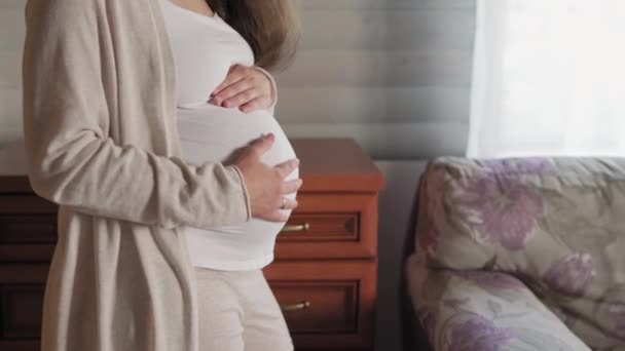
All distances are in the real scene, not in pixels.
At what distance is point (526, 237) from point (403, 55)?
57cm

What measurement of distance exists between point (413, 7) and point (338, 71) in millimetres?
249

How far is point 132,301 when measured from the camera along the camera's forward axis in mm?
902

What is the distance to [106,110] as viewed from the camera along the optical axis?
0.87 m

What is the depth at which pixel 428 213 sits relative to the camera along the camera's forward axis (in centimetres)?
159

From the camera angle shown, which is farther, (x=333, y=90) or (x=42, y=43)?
(x=333, y=90)

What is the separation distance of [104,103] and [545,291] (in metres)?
1.09

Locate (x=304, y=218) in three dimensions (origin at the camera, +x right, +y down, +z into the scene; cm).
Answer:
(-2, 9, 145)

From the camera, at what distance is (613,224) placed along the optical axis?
155cm

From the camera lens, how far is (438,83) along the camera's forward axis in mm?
1835

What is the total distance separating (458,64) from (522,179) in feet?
1.30

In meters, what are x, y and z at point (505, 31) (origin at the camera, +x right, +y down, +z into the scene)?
(0.48, -0.36, 1.76)

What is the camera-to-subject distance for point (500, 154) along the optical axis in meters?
1.86

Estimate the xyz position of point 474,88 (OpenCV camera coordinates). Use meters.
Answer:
(0.42, -0.22, 1.81)

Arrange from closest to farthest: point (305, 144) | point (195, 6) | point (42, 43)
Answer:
point (42, 43), point (195, 6), point (305, 144)

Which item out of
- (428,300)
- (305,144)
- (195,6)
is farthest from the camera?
(305,144)

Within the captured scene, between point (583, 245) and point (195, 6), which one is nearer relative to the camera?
point (195, 6)

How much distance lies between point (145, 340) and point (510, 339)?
64cm

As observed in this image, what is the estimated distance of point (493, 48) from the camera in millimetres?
1765

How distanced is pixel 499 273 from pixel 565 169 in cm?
30

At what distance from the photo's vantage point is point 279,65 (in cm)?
138

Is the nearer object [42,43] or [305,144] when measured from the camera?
[42,43]

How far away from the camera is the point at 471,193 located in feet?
5.11
